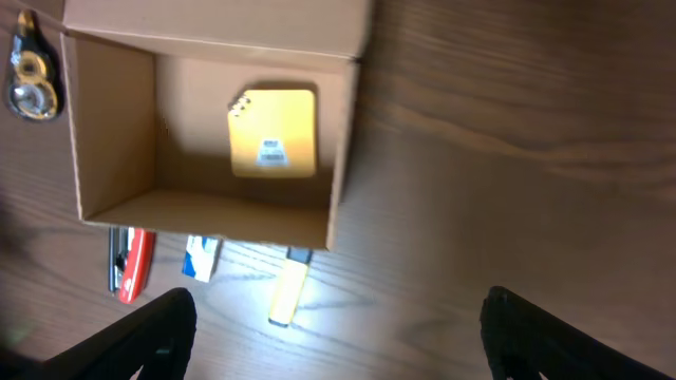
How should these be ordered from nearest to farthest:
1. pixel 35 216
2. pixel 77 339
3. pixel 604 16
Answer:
pixel 604 16 → pixel 35 216 → pixel 77 339

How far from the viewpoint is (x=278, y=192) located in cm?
33.7

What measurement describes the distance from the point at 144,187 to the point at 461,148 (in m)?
0.302

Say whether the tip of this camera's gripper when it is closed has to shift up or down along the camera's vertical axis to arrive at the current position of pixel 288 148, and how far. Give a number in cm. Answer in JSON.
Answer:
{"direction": "up", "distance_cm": 7.1}

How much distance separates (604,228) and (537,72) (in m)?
0.171

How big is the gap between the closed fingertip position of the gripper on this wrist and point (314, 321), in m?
0.308

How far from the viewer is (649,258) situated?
0.341 m

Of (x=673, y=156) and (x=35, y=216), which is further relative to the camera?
(x=35, y=216)

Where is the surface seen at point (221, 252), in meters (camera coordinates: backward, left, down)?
(-0.365, 0.121, 0.069)

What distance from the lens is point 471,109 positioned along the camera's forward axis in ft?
1.035

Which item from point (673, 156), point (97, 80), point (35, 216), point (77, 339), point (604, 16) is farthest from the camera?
point (77, 339)

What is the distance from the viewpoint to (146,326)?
0.073 meters

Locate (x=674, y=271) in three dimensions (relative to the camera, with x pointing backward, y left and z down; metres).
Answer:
(-0.344, -0.343, 0.084)

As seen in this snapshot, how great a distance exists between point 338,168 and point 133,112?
0.194 meters

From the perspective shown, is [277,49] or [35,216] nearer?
[277,49]

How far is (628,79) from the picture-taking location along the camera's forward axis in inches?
11.88

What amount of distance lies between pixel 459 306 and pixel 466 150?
0.168 m

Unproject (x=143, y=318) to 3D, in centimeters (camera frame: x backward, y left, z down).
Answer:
(-7.4, 4.2, 2.8)

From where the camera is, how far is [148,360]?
76 millimetres

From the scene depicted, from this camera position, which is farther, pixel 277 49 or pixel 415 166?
pixel 415 166

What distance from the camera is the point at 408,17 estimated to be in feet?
0.980

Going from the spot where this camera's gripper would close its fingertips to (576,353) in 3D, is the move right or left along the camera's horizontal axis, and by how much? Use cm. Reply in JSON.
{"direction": "right", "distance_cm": 4.4}

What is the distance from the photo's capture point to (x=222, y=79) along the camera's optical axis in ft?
1.042

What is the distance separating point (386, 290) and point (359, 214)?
0.090 m

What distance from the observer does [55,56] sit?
32.1 centimetres

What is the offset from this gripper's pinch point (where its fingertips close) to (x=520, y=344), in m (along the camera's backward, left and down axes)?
(0.021, -0.041, -0.001)

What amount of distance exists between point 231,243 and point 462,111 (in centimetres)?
26.5
